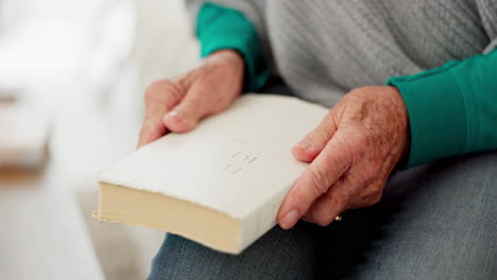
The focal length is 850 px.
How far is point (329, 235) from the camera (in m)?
0.818
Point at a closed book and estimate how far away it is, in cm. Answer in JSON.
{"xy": [213, 173], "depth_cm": 70.1}
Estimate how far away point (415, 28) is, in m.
0.848
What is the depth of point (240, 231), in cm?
64.5
